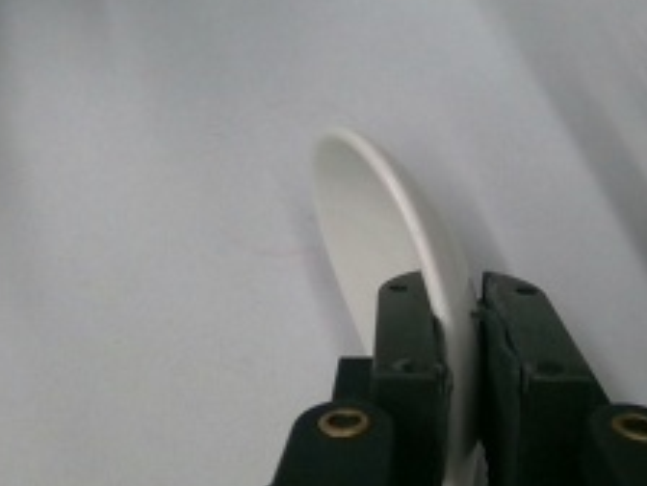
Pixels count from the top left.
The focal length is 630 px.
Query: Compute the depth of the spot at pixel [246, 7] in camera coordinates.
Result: around 6.4 inches
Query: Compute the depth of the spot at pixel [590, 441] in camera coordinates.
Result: around 2.4 inches
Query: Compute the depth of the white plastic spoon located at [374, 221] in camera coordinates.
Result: around 4.6 inches
